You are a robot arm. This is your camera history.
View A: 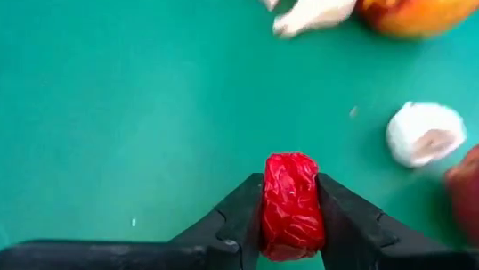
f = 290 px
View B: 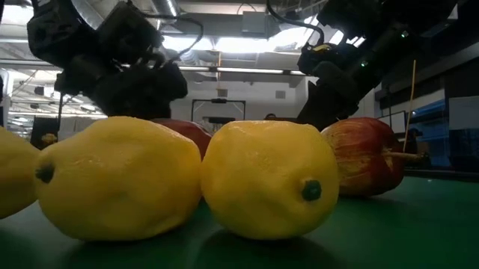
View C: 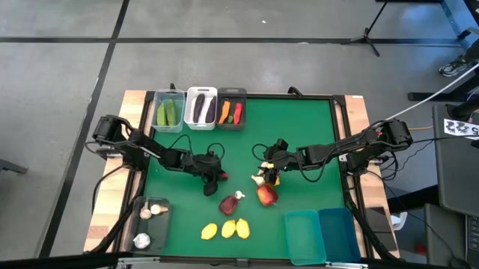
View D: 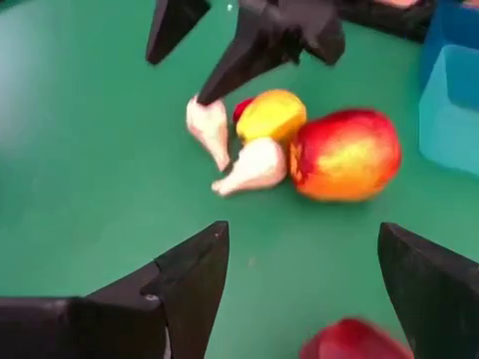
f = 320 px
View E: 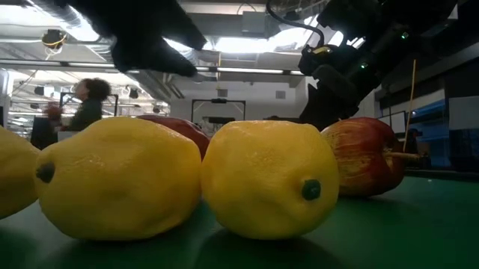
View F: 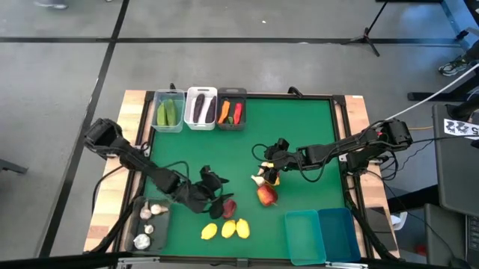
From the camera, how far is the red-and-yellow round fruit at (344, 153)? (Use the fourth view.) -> 9.0 in
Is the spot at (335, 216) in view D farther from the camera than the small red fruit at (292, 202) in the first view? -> yes
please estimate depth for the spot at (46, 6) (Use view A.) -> 5.9 in
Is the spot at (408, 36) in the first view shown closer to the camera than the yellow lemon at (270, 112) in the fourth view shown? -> yes
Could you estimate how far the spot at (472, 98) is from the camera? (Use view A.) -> 7.5 in
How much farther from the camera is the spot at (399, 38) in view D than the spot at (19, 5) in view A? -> 13.2 in
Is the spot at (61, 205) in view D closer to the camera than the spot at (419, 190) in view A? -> no
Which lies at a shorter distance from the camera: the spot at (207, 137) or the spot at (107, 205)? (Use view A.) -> the spot at (107, 205)
